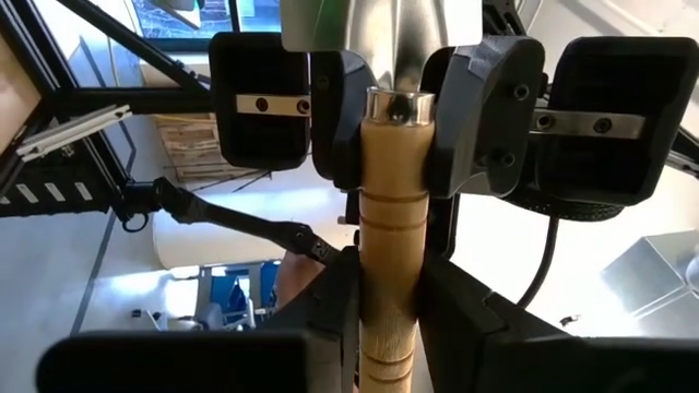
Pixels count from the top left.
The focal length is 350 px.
> Based on this photo, what's the distance between the surface at x=569, y=263 and the surface at x=145, y=88? I need it in cm. Roughly is fine. Leave out the unit.
264
> The surface at x=357, y=169 and the surface at x=480, y=215: which one is nearer to the camera?
surface at x=357, y=169
> I'd like to know which is nearer the camera: the surface at x=569, y=263 or the surface at x=465, y=57.
surface at x=465, y=57
> Quick one: depth of the surface at x=228, y=40? I need it in cm. Roughly is fine. Leave out the unit.
15
> Need depth of the surface at x=145, y=88 from the camera. I need it in cm. Roughly is fine. Leave out the unit.
56
> Depth estimate for the surface at x=127, y=299, please. I need it in cm. Roughly is fine. Leave out the unit.
260
> Next, the distance between the surface at x=228, y=40 and the surface at x=127, y=299. I need it in cm. Roughly is fine. Leave out the unit.
304
